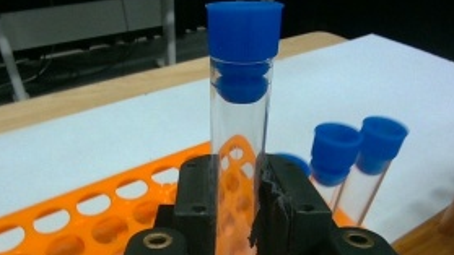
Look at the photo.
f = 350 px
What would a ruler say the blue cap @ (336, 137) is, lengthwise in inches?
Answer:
0.9 inches
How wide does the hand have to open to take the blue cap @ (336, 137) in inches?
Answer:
0.6 inches
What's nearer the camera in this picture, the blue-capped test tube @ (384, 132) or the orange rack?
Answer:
The blue-capped test tube
